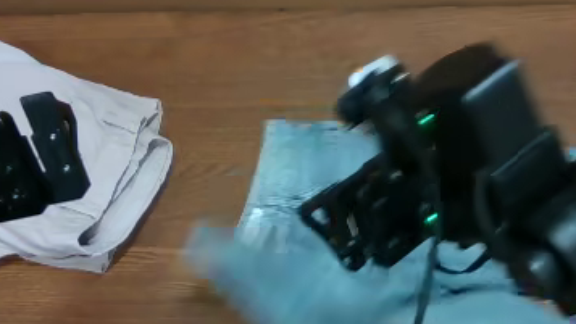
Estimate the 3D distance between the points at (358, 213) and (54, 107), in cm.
20.8
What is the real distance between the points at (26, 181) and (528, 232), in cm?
30.0
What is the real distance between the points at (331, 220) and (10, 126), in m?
0.214
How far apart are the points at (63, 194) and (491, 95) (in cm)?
27.6
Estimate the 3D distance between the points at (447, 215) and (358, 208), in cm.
6.5
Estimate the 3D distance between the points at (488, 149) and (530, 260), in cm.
6.9
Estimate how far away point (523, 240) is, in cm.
40.9
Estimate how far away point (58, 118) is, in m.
0.455
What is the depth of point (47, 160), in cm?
46.2
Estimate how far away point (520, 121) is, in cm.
41.9
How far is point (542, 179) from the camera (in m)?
0.438
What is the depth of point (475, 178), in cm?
47.3
